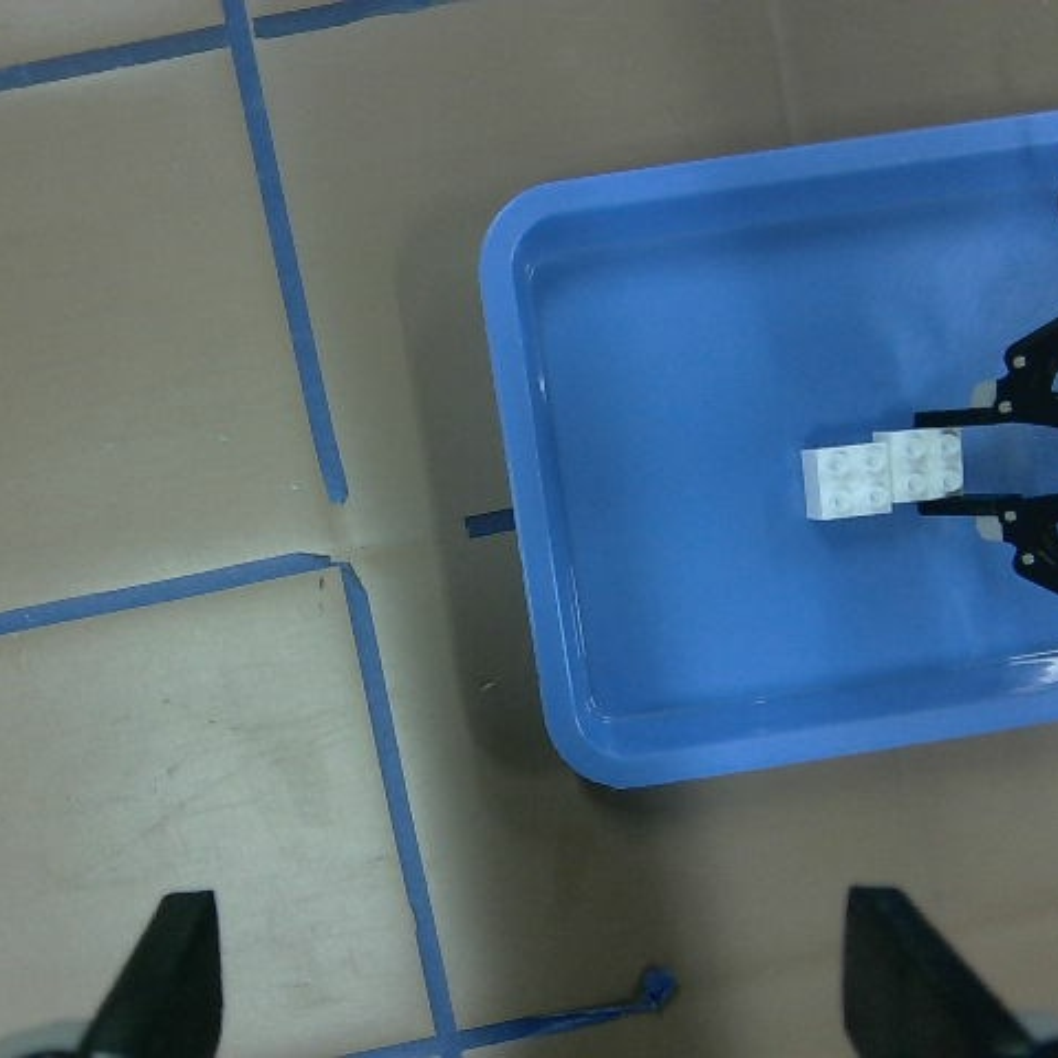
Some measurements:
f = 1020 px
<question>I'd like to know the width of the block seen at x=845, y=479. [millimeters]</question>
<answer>Around 36 millimeters across.</answer>
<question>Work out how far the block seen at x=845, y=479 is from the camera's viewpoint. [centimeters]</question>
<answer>The depth is 45.6 centimeters.</answer>
